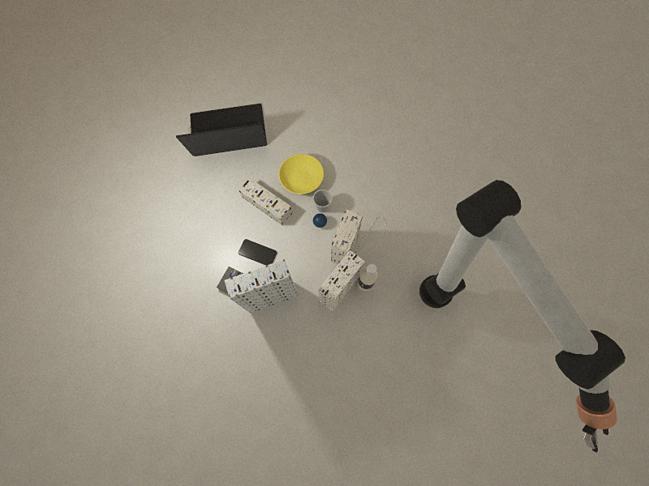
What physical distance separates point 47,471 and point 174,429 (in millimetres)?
422

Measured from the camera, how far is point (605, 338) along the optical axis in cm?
85.4

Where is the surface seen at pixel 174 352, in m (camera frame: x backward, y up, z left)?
(-1.373, -0.396, 0.542)

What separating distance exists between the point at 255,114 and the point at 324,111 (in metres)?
0.304

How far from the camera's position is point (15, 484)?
4.091ft

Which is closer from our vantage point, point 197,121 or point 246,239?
point 246,239

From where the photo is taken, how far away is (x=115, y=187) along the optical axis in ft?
5.191

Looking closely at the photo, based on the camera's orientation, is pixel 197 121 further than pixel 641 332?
Yes

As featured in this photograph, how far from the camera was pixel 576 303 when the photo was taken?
1418mm

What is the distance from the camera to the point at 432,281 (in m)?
1.288

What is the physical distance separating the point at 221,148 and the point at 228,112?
20.0cm

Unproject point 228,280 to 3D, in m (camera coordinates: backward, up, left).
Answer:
(-1.131, -0.112, 0.285)

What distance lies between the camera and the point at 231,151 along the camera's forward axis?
1631 mm

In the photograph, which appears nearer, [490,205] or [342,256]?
[490,205]

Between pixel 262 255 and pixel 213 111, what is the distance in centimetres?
70.8

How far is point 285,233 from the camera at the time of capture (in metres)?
1.513

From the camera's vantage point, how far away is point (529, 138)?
5.378ft
